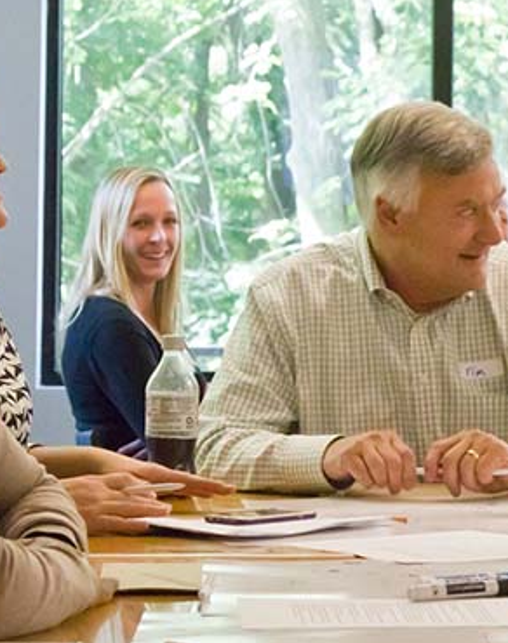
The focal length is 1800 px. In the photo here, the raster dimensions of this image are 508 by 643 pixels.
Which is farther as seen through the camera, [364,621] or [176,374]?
[176,374]

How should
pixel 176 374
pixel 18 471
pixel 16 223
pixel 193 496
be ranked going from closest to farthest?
1. pixel 18 471
2. pixel 193 496
3. pixel 176 374
4. pixel 16 223

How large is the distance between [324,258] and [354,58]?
10.9 ft

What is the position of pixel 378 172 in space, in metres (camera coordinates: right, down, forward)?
(0.21, -0.25, 2.98)

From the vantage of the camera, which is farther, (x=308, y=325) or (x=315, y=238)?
(x=315, y=238)

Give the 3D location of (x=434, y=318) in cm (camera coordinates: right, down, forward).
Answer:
(30, 0, 296)

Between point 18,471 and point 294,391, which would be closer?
point 18,471

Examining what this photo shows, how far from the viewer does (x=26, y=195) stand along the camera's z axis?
6.09m

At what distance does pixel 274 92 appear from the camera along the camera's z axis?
625 cm

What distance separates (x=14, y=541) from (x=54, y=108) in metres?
4.46

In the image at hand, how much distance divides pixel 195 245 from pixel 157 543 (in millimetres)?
4063

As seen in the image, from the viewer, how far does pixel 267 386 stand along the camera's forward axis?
290 cm

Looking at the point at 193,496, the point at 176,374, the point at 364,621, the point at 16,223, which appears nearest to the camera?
the point at 364,621

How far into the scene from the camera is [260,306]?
2.95 meters

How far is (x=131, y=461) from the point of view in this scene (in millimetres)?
2791

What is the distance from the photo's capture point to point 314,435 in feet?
9.46

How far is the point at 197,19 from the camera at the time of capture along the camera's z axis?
20.4ft

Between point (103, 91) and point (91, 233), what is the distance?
169 cm

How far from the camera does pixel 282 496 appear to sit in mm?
2672

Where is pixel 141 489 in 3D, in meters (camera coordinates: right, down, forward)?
(-0.15, 0.23, 2.52)

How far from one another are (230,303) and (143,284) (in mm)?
1669

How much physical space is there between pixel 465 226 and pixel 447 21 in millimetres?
3416

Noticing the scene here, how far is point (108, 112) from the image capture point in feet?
20.4
